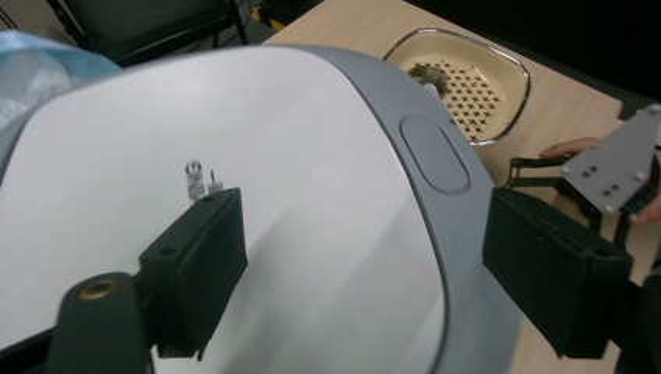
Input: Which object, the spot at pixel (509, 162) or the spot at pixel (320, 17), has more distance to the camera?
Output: The spot at pixel (320, 17)
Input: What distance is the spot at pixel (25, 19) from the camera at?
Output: 1.142 meters
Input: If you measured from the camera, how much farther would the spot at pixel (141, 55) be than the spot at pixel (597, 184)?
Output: 0.637 meters
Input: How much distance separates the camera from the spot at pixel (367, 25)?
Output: 0.590 meters
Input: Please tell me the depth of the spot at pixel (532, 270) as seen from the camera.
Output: 0.075 meters
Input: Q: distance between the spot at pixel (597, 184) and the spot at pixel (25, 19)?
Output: 1.626 meters
